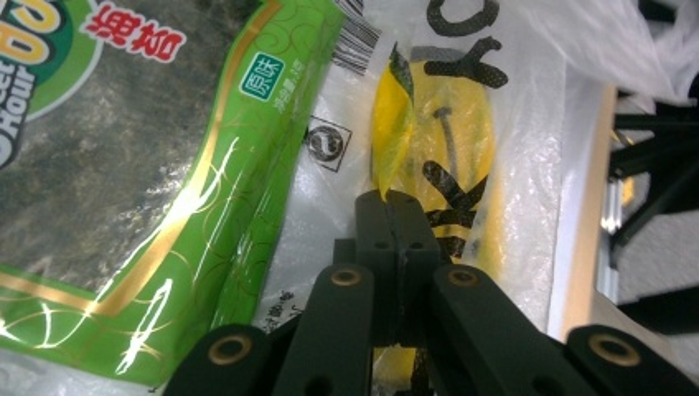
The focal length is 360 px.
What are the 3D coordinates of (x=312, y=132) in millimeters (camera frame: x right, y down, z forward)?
(-12, -23, 126)

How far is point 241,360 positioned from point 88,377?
2.50 inches

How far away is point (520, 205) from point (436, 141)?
0.171ft

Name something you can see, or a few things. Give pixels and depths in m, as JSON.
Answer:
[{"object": "yellow packet", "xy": [450, 149], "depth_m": 0.133}, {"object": "green packet", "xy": [147, 165], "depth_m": 0.101}]

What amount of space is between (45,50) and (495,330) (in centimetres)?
13.2

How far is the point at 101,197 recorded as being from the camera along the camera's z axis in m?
0.10

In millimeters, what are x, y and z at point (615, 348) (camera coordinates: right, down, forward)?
(41, 23, 54)

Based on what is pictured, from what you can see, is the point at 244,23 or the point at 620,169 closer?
the point at 244,23

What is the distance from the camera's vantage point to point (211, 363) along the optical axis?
0.05 meters

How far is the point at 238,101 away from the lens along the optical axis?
11.2 cm

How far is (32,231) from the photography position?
89 millimetres

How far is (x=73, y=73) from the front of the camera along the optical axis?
10.1 centimetres

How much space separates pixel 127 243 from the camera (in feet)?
0.31

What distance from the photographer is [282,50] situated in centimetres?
12.1

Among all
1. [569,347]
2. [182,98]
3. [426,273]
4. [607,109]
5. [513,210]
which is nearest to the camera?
[569,347]

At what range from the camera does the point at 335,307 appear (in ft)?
0.20

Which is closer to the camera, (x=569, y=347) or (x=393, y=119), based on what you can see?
(x=569, y=347)
